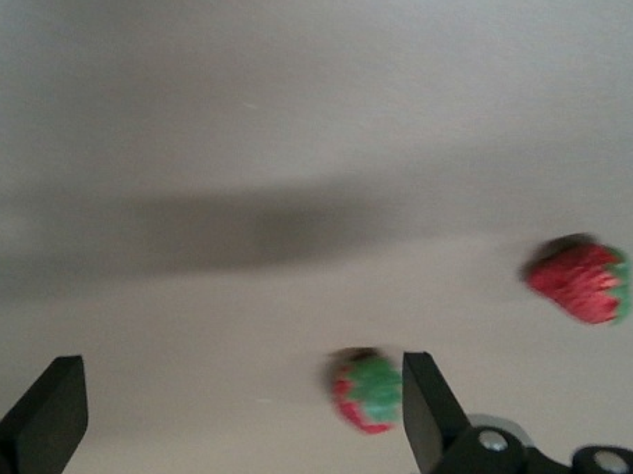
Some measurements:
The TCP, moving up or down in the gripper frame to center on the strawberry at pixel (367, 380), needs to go 3.9 centimetres down.
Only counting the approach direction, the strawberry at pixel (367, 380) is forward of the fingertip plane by 6.1 centimetres.
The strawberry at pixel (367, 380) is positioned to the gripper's right.
